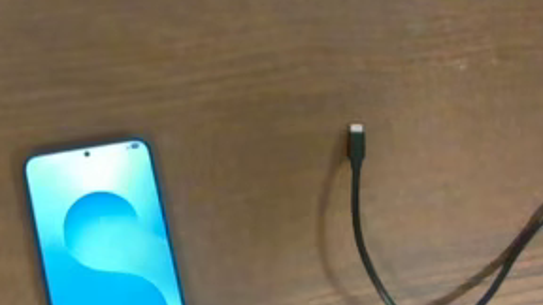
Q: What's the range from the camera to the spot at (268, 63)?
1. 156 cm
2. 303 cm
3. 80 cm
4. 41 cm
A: 4
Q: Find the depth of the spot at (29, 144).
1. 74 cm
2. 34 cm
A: 2
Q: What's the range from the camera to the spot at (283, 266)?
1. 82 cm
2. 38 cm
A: 2
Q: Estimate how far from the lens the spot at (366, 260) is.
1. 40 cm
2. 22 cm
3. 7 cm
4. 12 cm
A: 1
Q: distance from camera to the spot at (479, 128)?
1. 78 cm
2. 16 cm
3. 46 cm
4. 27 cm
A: 3
